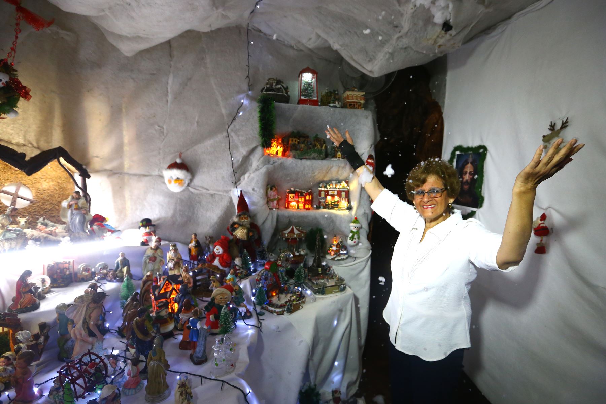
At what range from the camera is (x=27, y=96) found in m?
2.18

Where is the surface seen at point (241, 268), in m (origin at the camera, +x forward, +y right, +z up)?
(2.81, -0.60, -0.66)

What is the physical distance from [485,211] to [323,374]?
7.36ft

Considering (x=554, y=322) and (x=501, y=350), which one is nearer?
(x=554, y=322)

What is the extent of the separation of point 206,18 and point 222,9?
0.17 meters

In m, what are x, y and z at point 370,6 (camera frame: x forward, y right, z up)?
(2.48, 0.58, 1.69)

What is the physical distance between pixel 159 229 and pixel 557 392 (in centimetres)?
382

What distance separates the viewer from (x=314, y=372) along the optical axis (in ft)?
8.83

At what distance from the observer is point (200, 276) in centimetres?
259

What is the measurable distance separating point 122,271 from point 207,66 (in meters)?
2.41

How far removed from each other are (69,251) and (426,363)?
2857mm

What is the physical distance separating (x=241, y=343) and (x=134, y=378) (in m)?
0.68

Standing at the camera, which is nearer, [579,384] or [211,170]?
[579,384]

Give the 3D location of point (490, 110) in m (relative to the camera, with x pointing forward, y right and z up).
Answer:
(2.75, 1.80, 0.88)

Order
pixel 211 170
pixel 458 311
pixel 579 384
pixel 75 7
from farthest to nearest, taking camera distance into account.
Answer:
1. pixel 211 170
2. pixel 75 7
3. pixel 579 384
4. pixel 458 311

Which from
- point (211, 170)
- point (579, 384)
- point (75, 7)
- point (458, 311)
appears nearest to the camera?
point (458, 311)

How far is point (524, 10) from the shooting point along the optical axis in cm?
235

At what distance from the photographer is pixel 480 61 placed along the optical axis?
288 centimetres

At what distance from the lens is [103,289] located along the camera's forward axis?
222cm

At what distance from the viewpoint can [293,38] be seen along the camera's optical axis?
3.57 metres

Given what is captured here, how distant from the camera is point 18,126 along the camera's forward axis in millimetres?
2475

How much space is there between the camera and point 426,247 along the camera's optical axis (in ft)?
5.25

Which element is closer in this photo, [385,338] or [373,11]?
[373,11]
